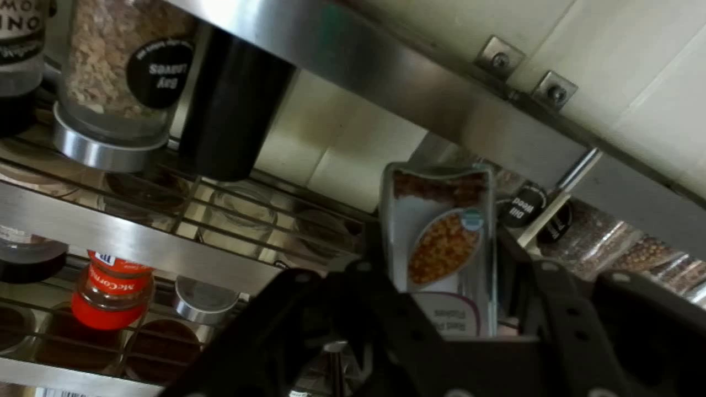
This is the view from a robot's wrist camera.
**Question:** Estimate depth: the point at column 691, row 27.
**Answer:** It's 24.1cm away.

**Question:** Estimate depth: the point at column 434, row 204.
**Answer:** It's 14.2cm away.

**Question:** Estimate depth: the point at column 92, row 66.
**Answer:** It's 14.7cm away.

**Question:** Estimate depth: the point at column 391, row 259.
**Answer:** It's 14.1cm away.

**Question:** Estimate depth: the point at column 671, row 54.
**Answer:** It's 24.9cm away.

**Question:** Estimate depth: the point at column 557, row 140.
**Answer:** It's 17.9cm away.

